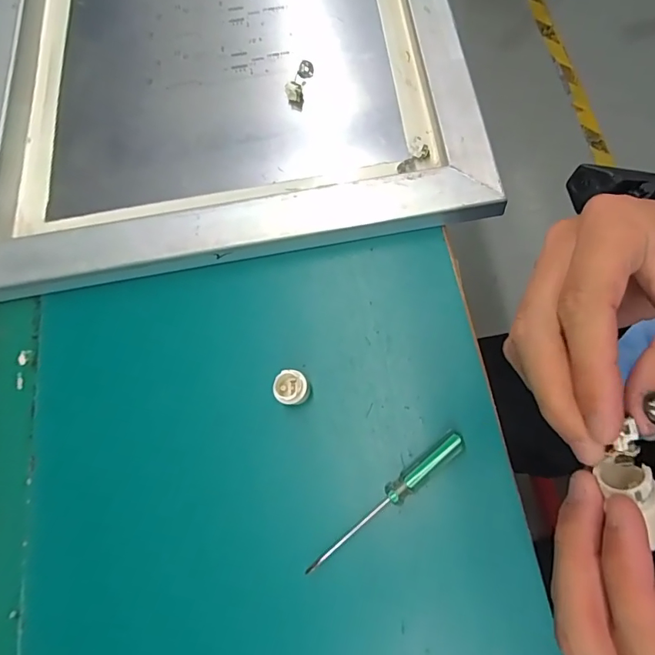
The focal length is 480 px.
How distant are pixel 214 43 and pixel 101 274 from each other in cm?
24.0

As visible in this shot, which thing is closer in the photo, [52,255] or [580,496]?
[580,496]

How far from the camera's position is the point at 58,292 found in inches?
15.75

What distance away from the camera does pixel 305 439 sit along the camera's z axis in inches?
13.67

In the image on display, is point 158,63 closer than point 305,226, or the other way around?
point 305,226

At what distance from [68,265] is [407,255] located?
24.2cm

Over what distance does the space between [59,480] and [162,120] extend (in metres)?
0.28

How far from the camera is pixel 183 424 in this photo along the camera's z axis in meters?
0.37

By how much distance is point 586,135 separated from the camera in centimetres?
111.7

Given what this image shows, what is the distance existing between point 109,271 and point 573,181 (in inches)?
12.66

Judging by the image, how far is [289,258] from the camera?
0.37 m

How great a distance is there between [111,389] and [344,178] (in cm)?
23.0

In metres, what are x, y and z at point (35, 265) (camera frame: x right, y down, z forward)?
(-0.202, -0.049, 0.380)

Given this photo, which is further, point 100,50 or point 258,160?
point 100,50

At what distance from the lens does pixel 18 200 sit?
0.42 meters

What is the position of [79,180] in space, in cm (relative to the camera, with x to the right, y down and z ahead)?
(-20.0, -12.6, 42.7)

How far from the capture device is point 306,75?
1.342 ft

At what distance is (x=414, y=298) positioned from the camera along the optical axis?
0.35m

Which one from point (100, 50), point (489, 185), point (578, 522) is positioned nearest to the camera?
point (578, 522)

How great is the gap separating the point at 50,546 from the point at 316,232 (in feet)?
0.85

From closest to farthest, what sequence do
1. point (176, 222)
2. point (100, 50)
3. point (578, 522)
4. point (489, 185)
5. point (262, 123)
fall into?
point (578, 522) < point (489, 185) < point (176, 222) < point (262, 123) < point (100, 50)

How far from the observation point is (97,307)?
0.39m

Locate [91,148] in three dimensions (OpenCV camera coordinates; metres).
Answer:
(-0.196, -0.156, 0.433)
